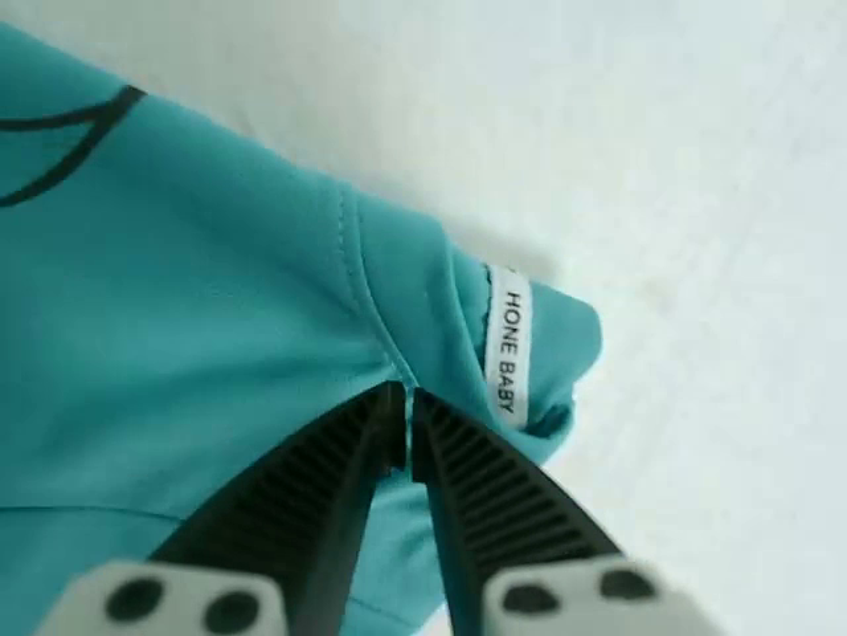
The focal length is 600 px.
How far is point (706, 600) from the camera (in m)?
0.193
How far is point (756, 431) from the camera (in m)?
0.180
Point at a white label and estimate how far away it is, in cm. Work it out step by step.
Pixel: (506, 347)
Edges: (486, 347), (531, 349)
Apparent size = √((531 − 486)² + (349 − 347)²) = 45 px
Real size ≈ 1.1 cm
Depth = focal length × real size / apparent size = 600 × 1.1 / 45 = 14.7 cm
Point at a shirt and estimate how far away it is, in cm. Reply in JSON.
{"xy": [200, 305], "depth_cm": 14.3}
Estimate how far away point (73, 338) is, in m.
0.141
